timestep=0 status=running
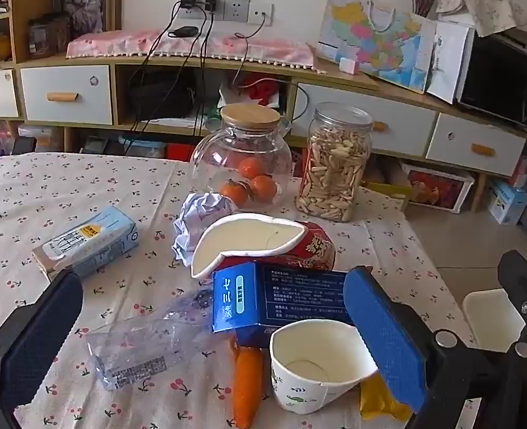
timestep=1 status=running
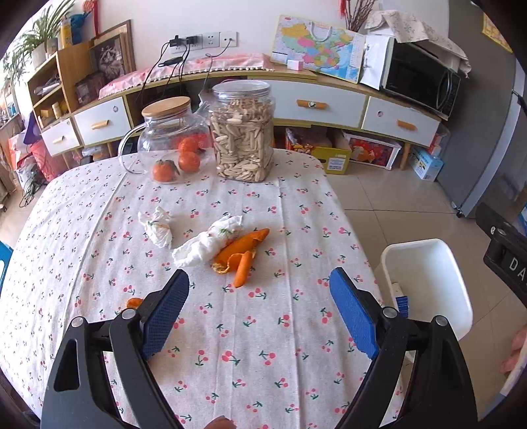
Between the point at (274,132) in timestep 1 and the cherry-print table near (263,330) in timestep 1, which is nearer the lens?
cherry-print table near (263,330) in timestep 1
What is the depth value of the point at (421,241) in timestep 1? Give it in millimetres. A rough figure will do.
314
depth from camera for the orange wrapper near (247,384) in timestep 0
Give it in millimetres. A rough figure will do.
239
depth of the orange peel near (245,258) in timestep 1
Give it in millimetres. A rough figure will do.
206
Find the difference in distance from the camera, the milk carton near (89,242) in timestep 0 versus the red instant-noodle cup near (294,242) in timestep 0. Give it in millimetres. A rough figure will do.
82
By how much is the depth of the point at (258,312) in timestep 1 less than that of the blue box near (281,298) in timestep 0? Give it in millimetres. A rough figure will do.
47
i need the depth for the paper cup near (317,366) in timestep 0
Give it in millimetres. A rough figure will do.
231
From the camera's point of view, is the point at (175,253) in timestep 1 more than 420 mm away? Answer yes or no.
No
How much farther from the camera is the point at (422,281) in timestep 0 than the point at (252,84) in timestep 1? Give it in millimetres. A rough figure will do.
148
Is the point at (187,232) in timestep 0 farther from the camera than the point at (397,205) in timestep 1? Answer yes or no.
No
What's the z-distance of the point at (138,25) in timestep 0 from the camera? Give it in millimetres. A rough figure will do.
986
